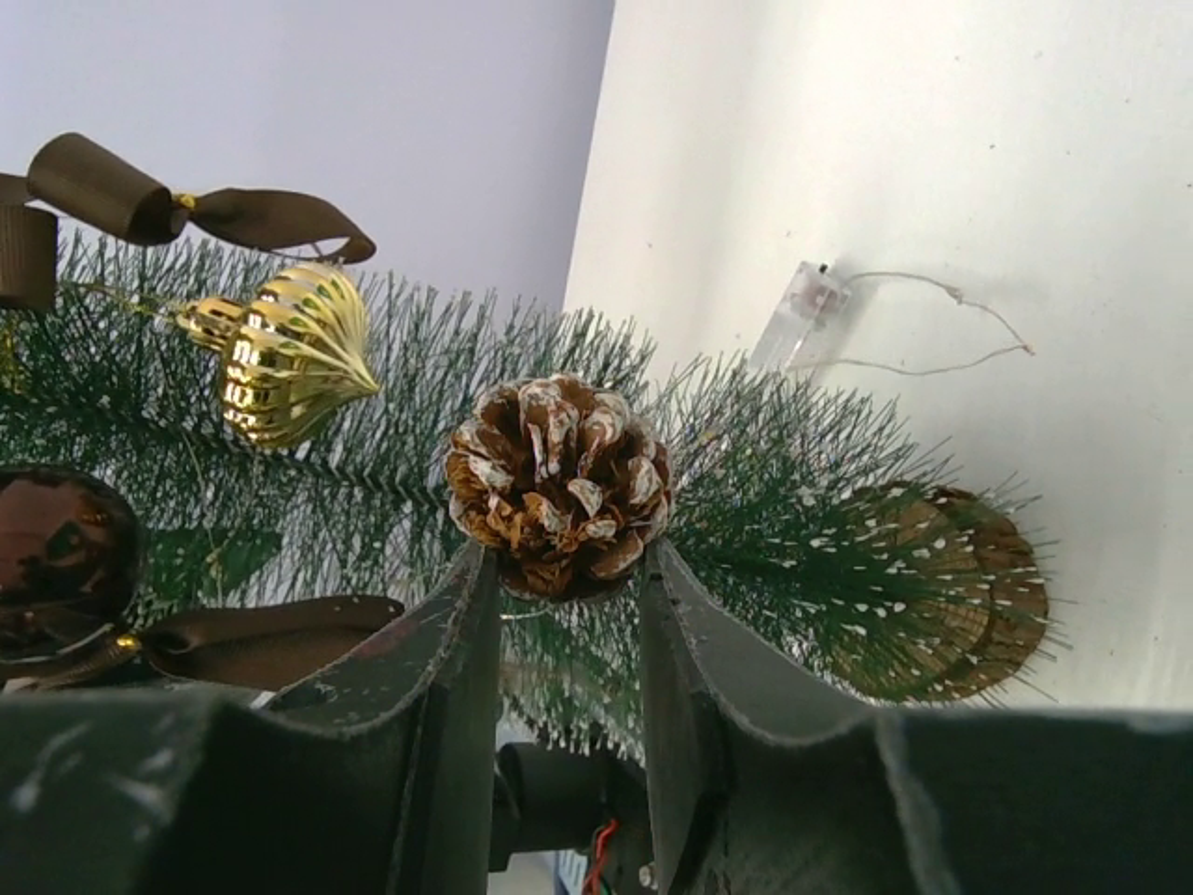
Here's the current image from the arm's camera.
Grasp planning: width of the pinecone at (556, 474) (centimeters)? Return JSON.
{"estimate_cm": 4.1}
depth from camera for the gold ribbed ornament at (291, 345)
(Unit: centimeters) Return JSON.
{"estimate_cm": 14.3}
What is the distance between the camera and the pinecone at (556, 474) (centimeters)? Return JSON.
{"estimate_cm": 13.0}
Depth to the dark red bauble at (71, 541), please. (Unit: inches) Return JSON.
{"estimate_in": 5.4}
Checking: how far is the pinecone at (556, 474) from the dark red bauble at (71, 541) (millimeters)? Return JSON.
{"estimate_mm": 93}
